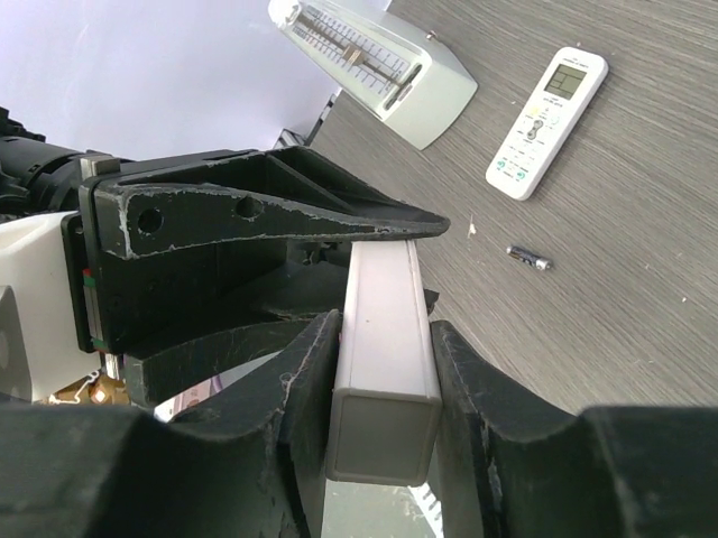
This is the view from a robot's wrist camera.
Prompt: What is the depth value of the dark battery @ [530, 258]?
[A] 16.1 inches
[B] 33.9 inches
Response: [A] 16.1 inches

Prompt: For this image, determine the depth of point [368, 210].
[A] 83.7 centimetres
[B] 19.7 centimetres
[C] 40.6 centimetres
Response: [B] 19.7 centimetres

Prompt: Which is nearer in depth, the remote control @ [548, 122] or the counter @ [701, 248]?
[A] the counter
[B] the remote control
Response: [A] the counter

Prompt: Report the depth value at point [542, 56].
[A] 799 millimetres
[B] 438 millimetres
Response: [B] 438 millimetres

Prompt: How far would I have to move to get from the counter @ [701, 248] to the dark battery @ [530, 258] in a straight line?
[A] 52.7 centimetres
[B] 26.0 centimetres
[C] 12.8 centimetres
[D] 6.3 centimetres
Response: [C] 12.8 centimetres

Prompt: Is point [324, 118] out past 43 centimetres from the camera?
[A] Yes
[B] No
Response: [A] Yes

